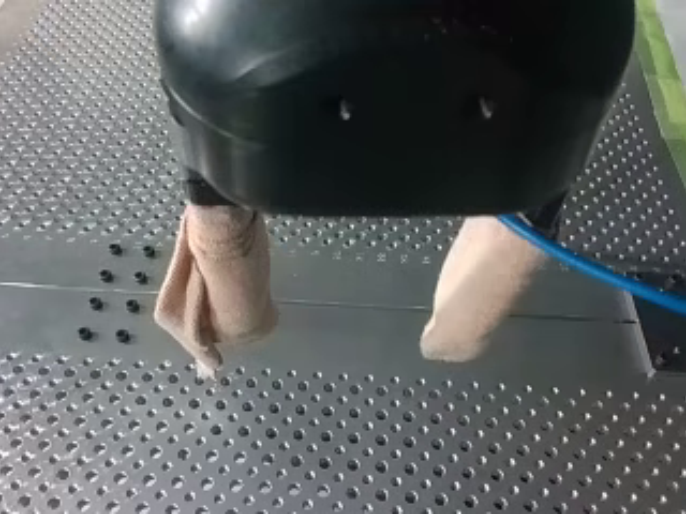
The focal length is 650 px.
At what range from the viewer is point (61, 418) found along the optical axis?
18.44 inches

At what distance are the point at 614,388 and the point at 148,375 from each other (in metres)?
0.356

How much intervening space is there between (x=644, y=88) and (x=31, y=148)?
0.668 meters

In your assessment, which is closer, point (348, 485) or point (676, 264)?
point (348, 485)

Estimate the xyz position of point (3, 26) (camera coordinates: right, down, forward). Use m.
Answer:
(-0.417, -0.283, 0.798)

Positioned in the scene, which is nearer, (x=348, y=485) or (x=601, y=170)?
(x=348, y=485)

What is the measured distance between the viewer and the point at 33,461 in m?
0.447

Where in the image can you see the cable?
(631,283)

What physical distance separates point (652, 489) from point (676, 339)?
0.133 meters

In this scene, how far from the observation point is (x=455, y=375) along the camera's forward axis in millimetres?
504

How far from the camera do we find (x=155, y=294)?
0.544m

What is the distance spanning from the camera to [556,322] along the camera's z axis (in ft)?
1.776

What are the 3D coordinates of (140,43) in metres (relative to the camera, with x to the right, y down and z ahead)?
(-0.244, -0.256, 0.787)

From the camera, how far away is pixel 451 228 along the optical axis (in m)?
0.606

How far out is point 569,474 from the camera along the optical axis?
0.456 m

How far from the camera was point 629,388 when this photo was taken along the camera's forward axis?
1.653 ft

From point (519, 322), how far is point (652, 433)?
12.5 cm

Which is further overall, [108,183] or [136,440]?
[108,183]
